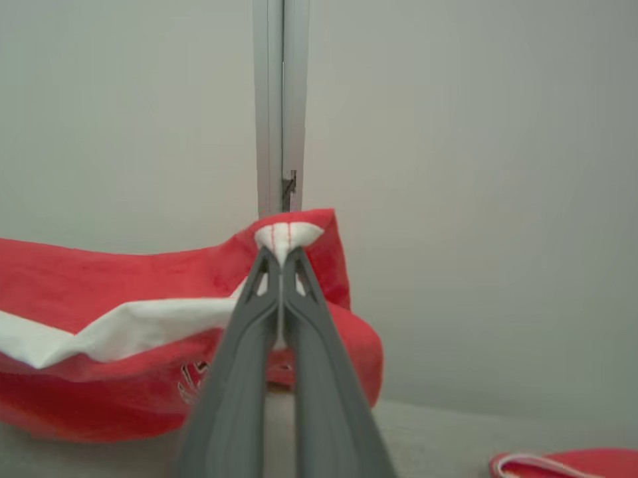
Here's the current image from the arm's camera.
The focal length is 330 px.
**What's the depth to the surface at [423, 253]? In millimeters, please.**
about 505 mm

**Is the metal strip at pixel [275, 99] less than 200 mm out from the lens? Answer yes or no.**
no

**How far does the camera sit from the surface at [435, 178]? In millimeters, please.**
about 462 mm

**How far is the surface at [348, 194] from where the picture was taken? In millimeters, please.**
about 484 mm

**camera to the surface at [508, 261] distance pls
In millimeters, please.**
about 494 mm

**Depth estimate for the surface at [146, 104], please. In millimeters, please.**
about 460 mm

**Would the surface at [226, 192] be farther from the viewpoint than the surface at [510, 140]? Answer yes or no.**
yes

